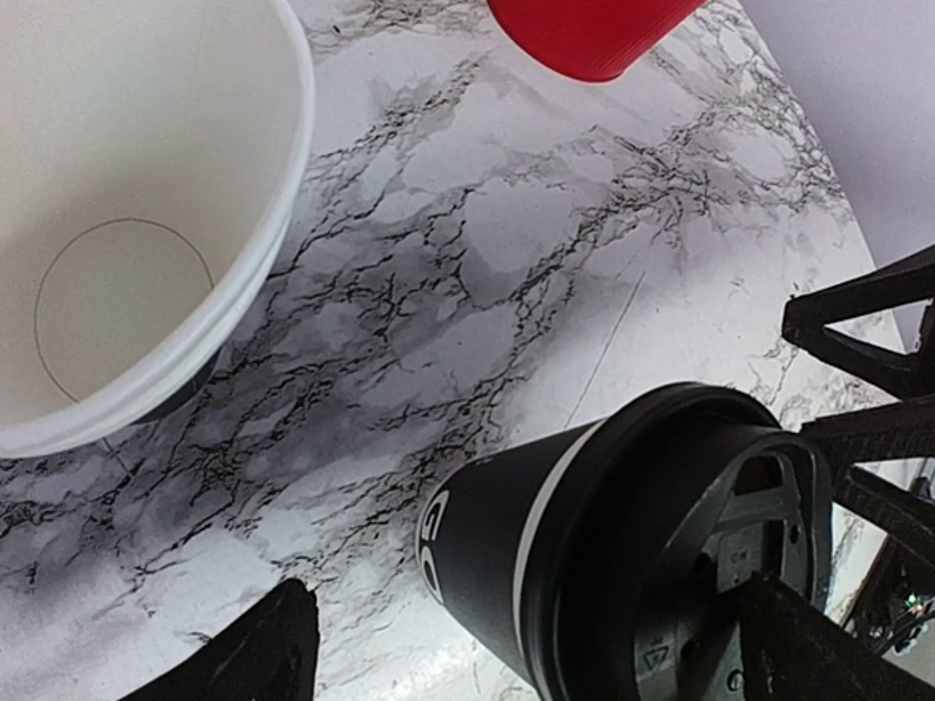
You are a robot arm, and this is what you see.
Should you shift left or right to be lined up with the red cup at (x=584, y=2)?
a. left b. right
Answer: b. right
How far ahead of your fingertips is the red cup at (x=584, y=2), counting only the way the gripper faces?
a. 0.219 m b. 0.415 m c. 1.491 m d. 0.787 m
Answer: a. 0.219 m
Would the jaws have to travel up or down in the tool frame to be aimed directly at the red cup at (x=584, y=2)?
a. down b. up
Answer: b. up
